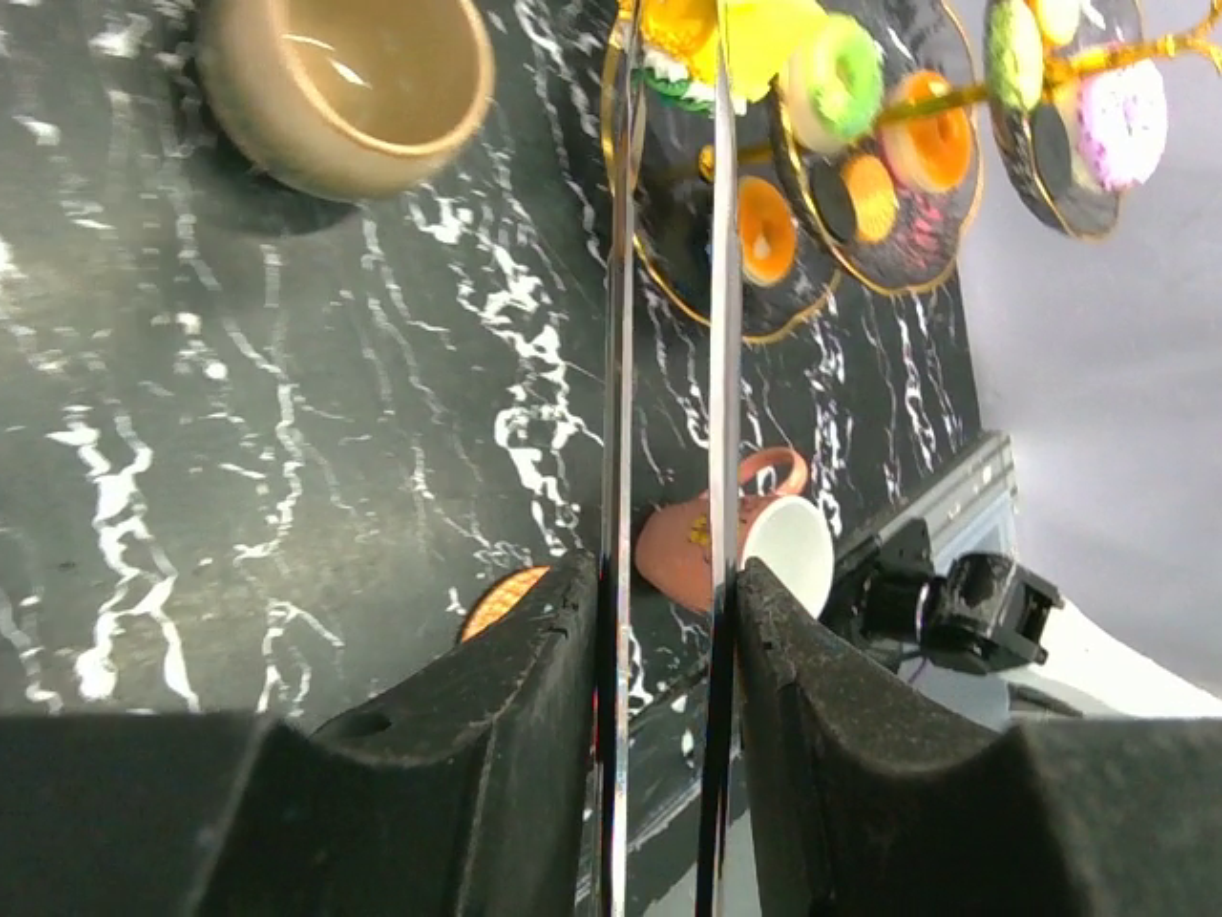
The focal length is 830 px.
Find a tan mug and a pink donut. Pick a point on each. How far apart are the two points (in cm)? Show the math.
Tan mug: at (344, 81), depth ≈ 37.1 cm
Pink donut: at (1121, 94), depth ≈ 38.8 cm
Offset across the image ≈ 36.2 cm
Depth offset = 38.8 - 37.1 = 1.7 cm
Distance = √(offset across the image² + depth offset²) = √(36.2² + 1.7²) = 36.2 cm
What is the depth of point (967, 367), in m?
0.824
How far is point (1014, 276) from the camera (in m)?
0.799
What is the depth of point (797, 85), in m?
0.405
